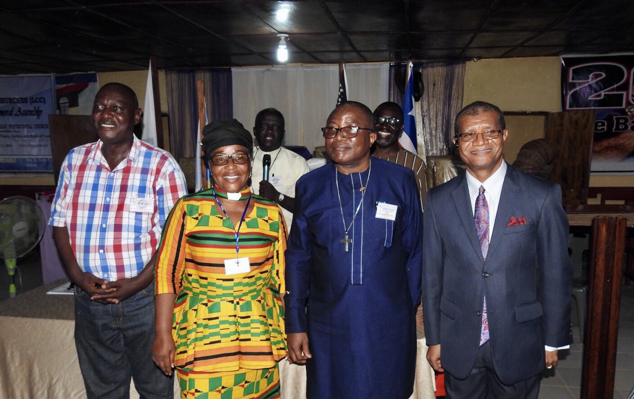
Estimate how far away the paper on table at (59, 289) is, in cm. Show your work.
Edge pixels: (46, 292), (74, 292)
True span ~ 19.2 cm
Apparent span = 74 - 46 = 28 px
Focal length ~ 460 px
Depth = focal length * true span / apparent span = 460 * 19.2 / 28 = 315.4 cm
